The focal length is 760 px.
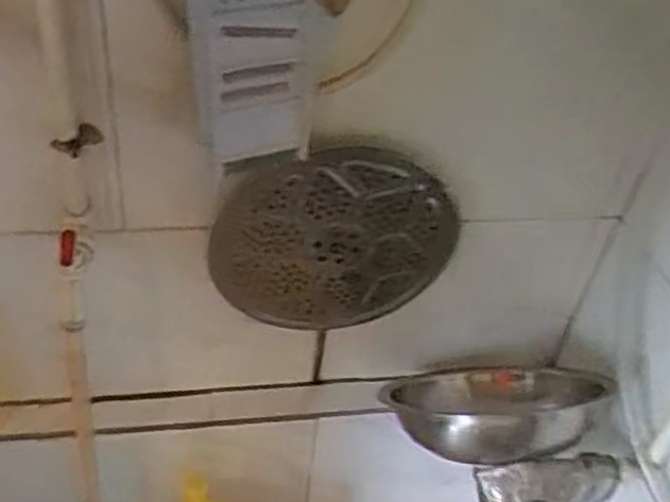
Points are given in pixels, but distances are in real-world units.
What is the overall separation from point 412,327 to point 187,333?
298 millimetres

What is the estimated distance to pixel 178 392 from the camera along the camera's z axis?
3.322ft

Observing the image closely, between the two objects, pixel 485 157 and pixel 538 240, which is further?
pixel 538 240

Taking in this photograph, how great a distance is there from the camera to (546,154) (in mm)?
896

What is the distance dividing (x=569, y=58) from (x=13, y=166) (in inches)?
23.26

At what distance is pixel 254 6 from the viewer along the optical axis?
23.74 inches

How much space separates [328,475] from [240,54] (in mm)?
728

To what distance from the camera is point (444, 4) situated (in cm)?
72.7

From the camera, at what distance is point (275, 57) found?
636mm

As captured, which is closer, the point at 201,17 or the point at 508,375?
the point at 201,17

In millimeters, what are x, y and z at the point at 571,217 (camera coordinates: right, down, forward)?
(292, -42, 933)

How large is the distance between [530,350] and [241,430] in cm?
41.2

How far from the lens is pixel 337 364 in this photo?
104.4 cm

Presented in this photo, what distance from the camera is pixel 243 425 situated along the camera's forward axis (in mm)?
1016

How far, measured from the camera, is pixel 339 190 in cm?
78.9

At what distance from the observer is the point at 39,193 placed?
0.761m

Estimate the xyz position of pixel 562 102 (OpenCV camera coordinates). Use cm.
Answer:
(25.8, -16.9, 85.9)

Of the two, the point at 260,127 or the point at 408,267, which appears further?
the point at 408,267

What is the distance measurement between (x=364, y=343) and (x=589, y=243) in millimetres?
322

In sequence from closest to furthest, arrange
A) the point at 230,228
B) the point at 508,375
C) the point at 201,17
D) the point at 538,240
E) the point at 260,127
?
the point at 201,17 < the point at 260,127 < the point at 230,228 < the point at 538,240 < the point at 508,375

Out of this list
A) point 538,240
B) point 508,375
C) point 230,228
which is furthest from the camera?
point 508,375

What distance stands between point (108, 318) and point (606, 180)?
0.642 m

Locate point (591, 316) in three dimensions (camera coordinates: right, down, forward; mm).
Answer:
(346, 89, 1021)
